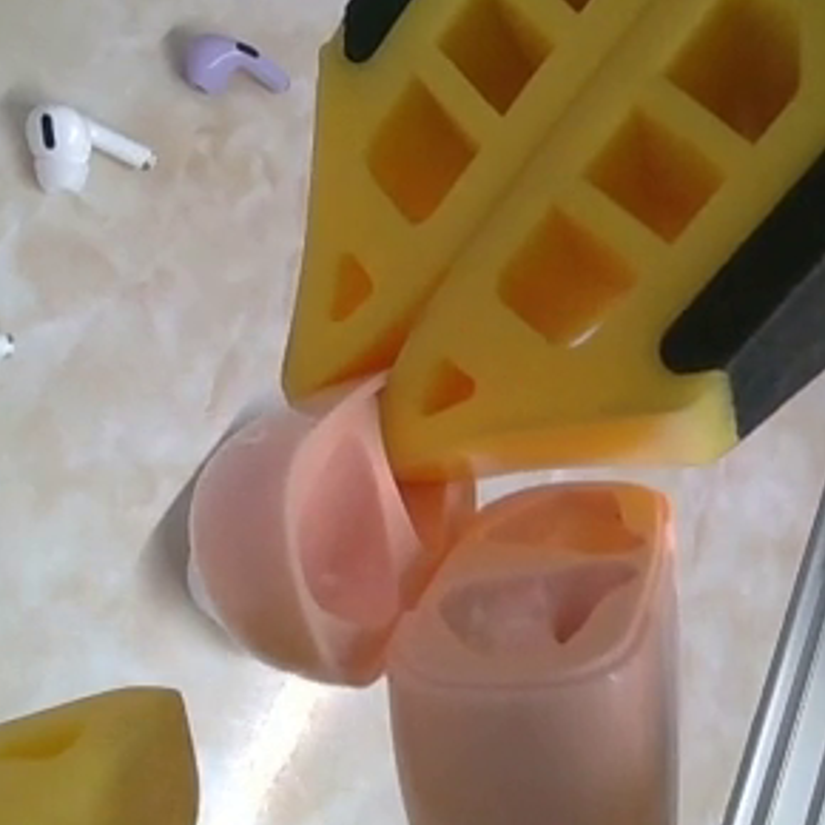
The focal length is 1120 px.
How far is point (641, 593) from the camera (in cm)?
8.9
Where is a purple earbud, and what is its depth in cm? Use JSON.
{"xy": [214, 61], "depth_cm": 31.1}
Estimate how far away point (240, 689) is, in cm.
29.4
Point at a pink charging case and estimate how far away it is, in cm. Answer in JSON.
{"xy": [536, 652], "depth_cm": 8.3}
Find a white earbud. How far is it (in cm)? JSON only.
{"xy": [64, 140], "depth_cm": 27.7}
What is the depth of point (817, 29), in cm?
8.7
